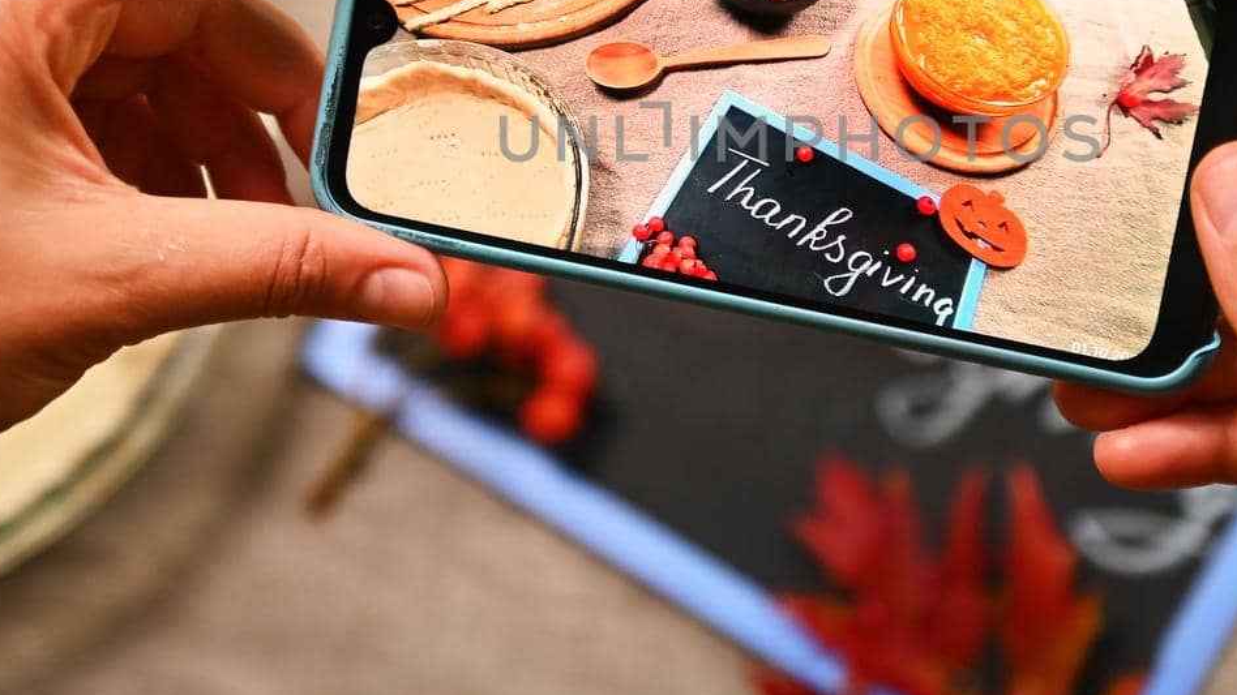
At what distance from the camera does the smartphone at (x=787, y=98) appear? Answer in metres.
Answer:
0.357 metres
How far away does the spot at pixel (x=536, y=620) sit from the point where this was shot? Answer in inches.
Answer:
18.9 inches
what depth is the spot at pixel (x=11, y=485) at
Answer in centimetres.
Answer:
45.3 centimetres
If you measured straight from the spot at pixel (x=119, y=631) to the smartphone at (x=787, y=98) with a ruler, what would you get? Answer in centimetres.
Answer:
25.2 centimetres
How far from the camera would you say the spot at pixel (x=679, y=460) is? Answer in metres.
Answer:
0.478 metres
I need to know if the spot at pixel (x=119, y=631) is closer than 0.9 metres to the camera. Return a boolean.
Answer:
true
